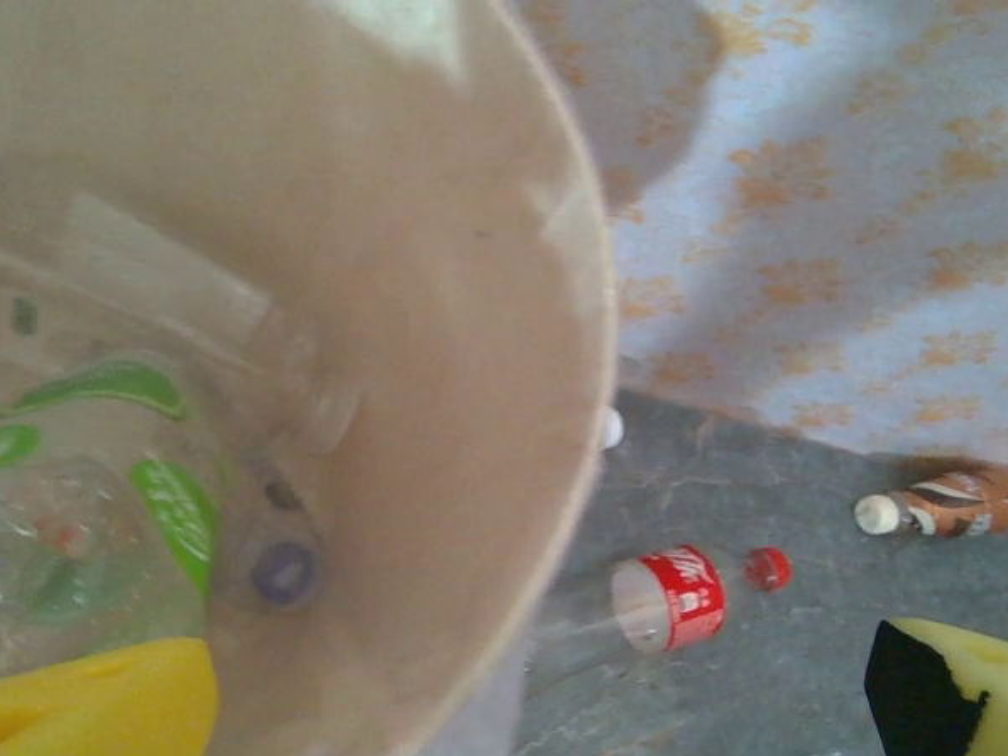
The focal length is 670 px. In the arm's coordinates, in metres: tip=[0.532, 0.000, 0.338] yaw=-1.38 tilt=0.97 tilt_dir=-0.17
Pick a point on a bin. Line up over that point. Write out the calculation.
Bin: at (374, 156)
Spot straight below the gripper: (478, 663)
Gap right in the image ≈ -0.018 m
Gap up in the image ≈ 0.171 m
Image right, in the arm's axes = (cos(yaw), sin(yaw)) = (cos(-1.38), sin(-1.38)) = (0.190, -0.982)
Image up, in the arm's axes = (-sin(yaw), cos(yaw)) = (0.982, 0.190)
Move = gap right · image right + gap up · image up = -0.018 · (0.190, -0.982) + 0.171 · (0.982, 0.190) = (0.165, 0.050) m
Target = tip + move = (0.532, 0.000) + (0.165, 0.050) = (0.697, 0.050) m
Distance to move = √(0.165² + 0.050²) = 0.172 m
Lined up already (within 0.02 m)? 0.172 ≥ 0.02, so no
